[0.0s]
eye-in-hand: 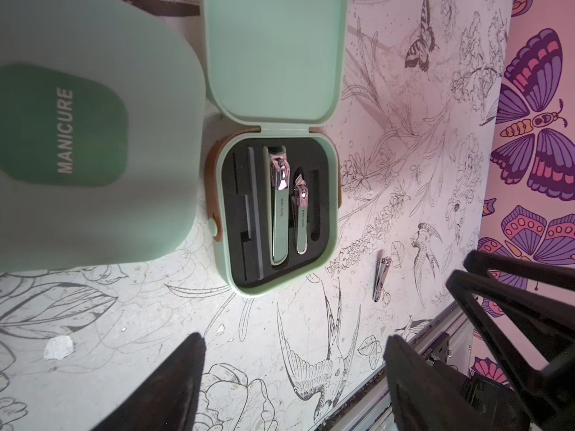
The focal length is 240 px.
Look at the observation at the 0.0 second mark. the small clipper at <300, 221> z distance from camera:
8 inches
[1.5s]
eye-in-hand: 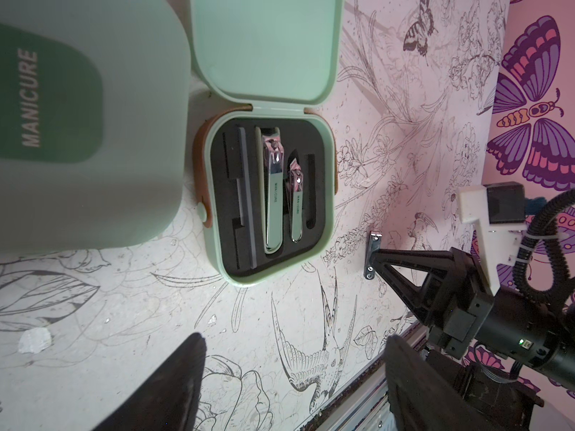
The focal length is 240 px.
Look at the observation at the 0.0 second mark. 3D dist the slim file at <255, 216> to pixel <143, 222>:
3 inches
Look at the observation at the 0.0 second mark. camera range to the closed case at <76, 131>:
4 inches
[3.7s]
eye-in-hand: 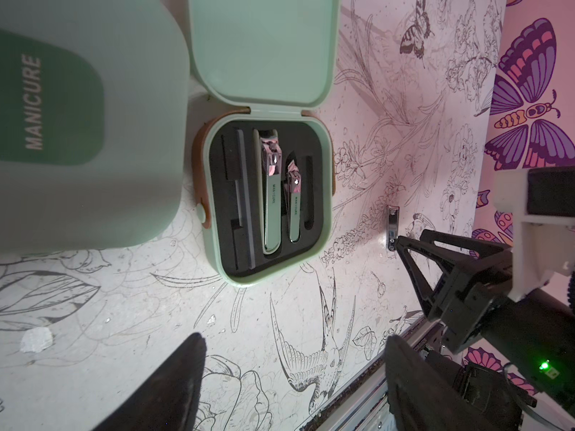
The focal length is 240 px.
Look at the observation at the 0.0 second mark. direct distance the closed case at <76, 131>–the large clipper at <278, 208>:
4 inches
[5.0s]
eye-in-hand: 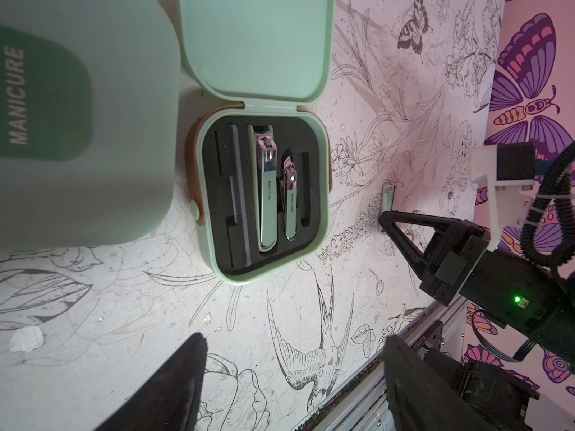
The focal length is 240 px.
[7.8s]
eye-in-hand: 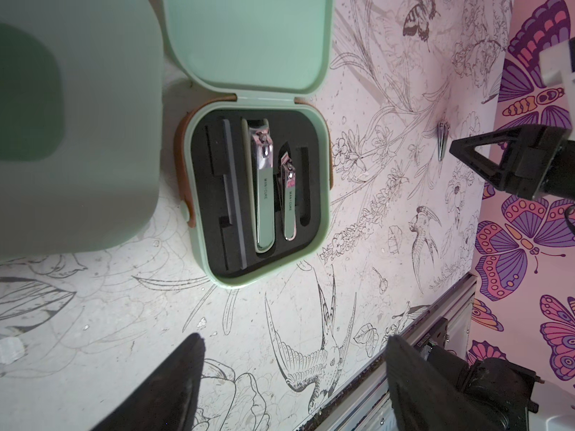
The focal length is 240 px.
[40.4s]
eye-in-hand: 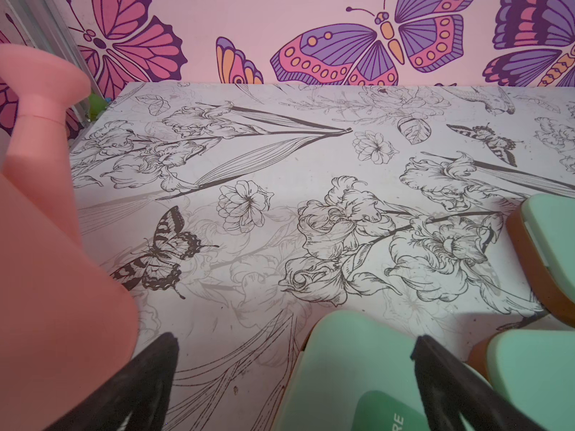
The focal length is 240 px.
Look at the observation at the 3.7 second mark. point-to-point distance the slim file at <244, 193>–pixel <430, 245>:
8 inches
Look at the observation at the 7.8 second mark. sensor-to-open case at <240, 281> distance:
6 inches
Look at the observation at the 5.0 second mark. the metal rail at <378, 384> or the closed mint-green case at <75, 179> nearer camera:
the closed mint-green case
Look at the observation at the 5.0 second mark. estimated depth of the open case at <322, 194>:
8 inches
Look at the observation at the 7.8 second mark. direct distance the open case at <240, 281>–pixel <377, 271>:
8 inches
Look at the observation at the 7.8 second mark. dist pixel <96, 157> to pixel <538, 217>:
28 inches
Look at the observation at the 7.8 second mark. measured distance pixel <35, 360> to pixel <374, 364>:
14 inches
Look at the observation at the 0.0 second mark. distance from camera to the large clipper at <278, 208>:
7 inches
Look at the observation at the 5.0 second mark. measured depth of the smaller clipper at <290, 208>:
7 inches
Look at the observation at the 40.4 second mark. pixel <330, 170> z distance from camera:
11 inches
